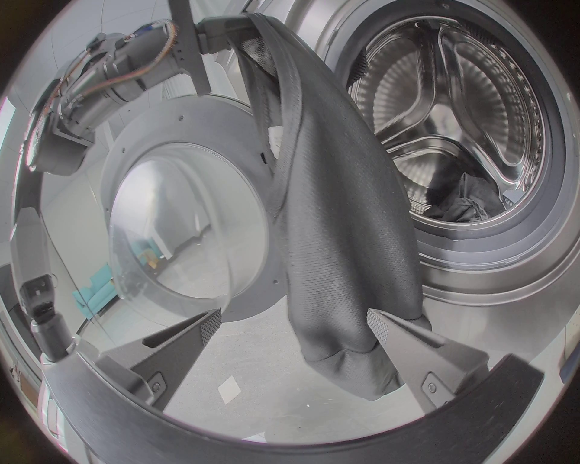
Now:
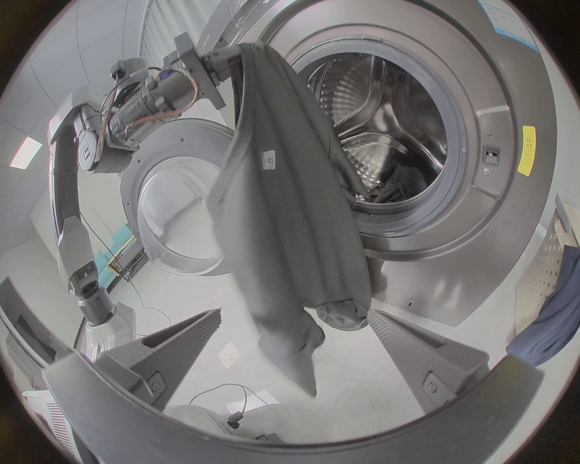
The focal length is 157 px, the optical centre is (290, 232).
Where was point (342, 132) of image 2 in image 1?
[386, 139]
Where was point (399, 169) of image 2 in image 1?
[468, 180]
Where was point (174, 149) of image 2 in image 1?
[168, 132]
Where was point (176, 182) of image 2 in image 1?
[166, 182]
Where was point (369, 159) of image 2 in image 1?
[418, 173]
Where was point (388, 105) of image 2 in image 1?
[443, 104]
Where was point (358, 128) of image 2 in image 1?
[406, 133]
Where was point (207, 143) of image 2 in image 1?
[216, 123]
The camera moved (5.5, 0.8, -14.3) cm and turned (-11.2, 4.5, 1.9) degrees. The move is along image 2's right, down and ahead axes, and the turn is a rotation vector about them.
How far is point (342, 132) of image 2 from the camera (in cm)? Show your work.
Same point in image 1: (386, 139)
Lens distortion: too large to triangulate
Estimated depth ~ 46.0 cm
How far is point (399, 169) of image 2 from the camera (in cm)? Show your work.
Same point in image 1: (468, 180)
Lens distortion: too large to triangulate
Estimated depth ~ 33.9 cm
